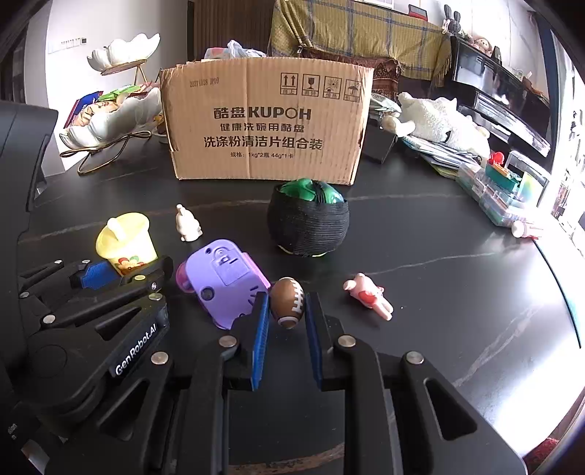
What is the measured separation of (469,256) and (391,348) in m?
0.157

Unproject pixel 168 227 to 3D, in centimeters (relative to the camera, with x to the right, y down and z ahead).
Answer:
(-12.0, -1.1, 20.7)

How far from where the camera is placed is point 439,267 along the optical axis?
179mm

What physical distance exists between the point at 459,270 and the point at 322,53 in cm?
152.8

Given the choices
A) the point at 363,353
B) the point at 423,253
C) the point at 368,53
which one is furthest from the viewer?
the point at 368,53

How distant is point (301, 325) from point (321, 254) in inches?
2.23

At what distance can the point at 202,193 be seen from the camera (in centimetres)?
25.3

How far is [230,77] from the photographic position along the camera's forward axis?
7.08 inches

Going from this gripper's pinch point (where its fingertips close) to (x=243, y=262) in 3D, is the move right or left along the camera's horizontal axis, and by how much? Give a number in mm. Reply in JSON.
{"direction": "left", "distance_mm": 28}

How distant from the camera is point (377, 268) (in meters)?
0.178

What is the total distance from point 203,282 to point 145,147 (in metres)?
0.432

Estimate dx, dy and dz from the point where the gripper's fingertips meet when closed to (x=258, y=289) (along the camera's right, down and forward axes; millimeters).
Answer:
(-18, -6, 0)

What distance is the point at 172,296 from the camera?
15.1cm

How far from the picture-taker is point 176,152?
242mm

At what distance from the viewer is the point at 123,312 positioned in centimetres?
7.4

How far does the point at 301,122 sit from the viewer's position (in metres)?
0.217

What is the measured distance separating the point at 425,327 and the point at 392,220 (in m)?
0.126

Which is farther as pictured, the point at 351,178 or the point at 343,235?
the point at 351,178

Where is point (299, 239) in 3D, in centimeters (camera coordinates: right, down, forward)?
(0.9, 0.1, 15.0)

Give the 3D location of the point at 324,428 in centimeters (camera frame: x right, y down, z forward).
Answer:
(2.2, 10.7, 9.0)

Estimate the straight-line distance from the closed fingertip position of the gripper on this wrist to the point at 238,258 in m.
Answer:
0.040

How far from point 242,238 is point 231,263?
6.4 centimetres

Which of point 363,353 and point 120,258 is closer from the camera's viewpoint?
point 363,353

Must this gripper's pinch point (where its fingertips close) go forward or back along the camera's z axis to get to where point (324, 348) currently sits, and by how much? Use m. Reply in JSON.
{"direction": "back", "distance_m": 0.057}

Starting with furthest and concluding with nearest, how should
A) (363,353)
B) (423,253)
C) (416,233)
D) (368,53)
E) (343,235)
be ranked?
1. (368,53)
2. (416,233)
3. (423,253)
4. (343,235)
5. (363,353)

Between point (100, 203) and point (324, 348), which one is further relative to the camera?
point (100, 203)

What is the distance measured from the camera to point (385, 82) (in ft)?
3.782
